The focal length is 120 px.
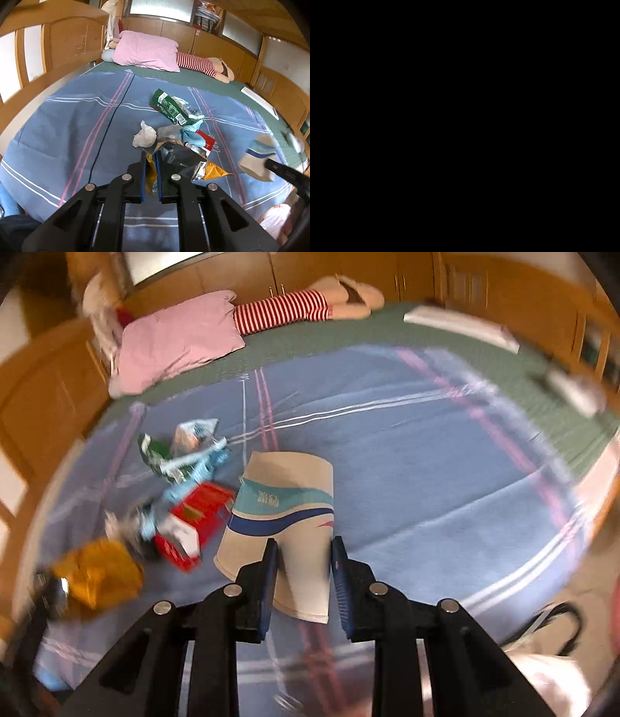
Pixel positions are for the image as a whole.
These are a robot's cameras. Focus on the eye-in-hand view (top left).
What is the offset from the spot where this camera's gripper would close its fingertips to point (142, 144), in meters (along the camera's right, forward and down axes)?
(-0.015, 0.117, 0.007)

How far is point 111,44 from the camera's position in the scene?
814mm

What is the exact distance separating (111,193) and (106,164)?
0.551ft

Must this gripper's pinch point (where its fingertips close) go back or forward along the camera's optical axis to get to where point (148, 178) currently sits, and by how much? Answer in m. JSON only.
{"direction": "back", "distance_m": 0.029}

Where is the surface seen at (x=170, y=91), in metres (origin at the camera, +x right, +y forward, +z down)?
(0.086, 0.493, -0.142)

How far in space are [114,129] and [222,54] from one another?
1.559 metres

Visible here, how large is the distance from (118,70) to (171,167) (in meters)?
0.693

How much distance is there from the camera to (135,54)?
0.714 m

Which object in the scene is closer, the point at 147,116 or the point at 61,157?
the point at 61,157

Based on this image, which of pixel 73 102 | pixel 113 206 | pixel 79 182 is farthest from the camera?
pixel 73 102

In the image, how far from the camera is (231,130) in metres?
0.353

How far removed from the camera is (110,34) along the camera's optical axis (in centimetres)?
79.4

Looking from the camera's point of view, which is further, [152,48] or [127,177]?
[152,48]

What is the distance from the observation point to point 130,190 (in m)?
0.065

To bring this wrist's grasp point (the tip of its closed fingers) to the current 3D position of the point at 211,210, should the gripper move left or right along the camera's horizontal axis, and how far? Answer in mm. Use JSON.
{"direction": "right", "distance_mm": 34}

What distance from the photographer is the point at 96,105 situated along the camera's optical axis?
0.336 metres

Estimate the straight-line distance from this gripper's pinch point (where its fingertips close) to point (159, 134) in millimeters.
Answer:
137

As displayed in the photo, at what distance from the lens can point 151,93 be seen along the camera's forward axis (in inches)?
17.78

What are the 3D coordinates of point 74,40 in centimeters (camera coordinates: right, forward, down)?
(-41.7, 43.8, -46.4)

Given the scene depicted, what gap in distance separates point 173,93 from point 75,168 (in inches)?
17.48

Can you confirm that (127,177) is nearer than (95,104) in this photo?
Yes

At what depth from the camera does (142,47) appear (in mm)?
745

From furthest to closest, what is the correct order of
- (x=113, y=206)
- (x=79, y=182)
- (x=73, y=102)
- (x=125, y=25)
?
1. (x=125, y=25)
2. (x=73, y=102)
3. (x=79, y=182)
4. (x=113, y=206)

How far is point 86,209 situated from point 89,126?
0.854 ft

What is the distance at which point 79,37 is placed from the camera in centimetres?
46.0

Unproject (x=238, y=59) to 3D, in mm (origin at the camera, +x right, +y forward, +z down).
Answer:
(1172, 1081, -871)

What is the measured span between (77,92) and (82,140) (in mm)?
252
